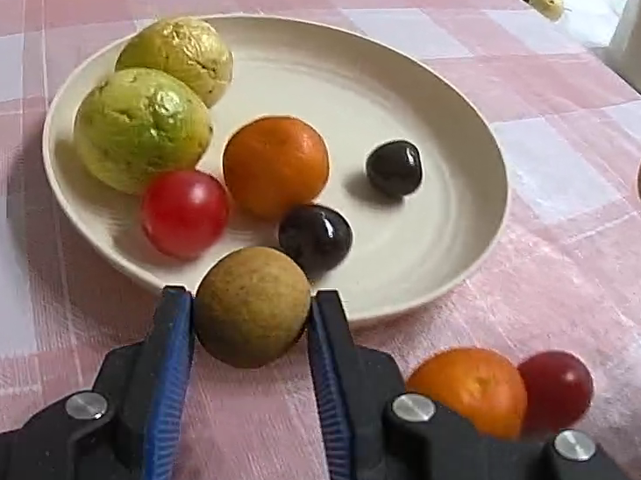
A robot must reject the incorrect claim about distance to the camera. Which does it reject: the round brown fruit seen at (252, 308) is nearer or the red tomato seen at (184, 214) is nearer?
The red tomato is nearer.

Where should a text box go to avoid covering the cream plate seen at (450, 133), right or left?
Left.

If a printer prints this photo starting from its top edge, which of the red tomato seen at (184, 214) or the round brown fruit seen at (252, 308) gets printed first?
The red tomato.

